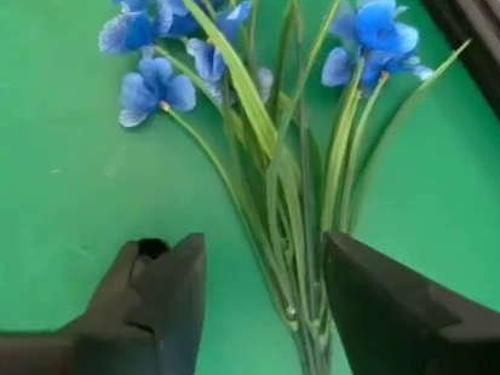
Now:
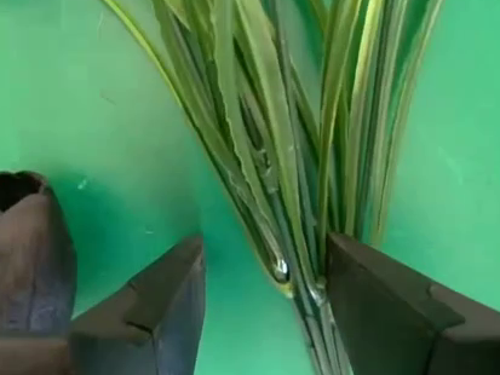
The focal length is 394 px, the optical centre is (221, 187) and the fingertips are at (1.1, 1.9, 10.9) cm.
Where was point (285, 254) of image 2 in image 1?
[294, 302]
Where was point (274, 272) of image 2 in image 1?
[286, 314]
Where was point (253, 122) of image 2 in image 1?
[281, 223]
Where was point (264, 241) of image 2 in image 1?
[281, 293]
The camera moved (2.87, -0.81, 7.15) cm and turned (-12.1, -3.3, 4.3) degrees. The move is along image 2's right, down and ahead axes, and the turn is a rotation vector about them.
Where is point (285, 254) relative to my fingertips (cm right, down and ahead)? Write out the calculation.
Match in image 1: (294, 302)
Lens distortion: small
Without the rotation = (294, 302) rotated by (12.1, 3.3, -4.3) degrees = (320, 210)
Shift in y = 210 - 254 = -44 px
Pixels from centre = 210 - 187 = 23 px
Depth = (focal length * move down - pixels from centre * move ahead) / shift = (394 * (-0.81) - 23 * 7.15) / (-44) = (-319.14 - 164.45) / (-44) = -483.59 / (-44) = 11.0 cm
Right of the camera = (x - centre x) * depth / focal length = (285 - 221) * 11.0 / 394 = 1.8 cm
Down from the camera = (y - centre y) * depth / focal length = (254 - 187) * 11.0 / 394 = 1.9 cm
From the fingertips = (right, down, depth) - fingertips = (1.8, 1.9, 11.0) - (1.1, 1.9, 10.9) = (0.7, 0.0, 0.1) cm
Would closing now pinch that exact spot? yes
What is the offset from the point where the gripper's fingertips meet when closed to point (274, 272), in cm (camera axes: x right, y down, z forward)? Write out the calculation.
Match in image 1: (286, 314)
Lens distortion: small
Without the rotation = (286, 314) rotated by (12.1, 3.3, -4.3) degrees = (312, 222)
Shift in y = 222 - 272 = -50 px
Pixels from centre = 222 - 187 = 35 px
Depth = (focal length * move down - pixels from centre * move ahead) / shift = (394 * (-0.81) - 35 * 7.15) / (-50) = (-319.14 - 250.25) / (-50) = -569.39 / (-50) = 11.4 cm
Right of the camera = (x - centre x) * depth / focal length = (274 - 221) * 11.4 / 394 = 1.5 cm
Down from the camera = (y - centre y) * depth / focal length = (272 - 187) * 11.4 / 394 = 2.5 cm
From the fingertips = (right, down, depth) - fingertips = (1.5, 2.5, 11.4) - (1.1, 1.9, 10.9) = (0.4, 0.6, 0.5) cm
Would closing now pinch that exact spot? yes
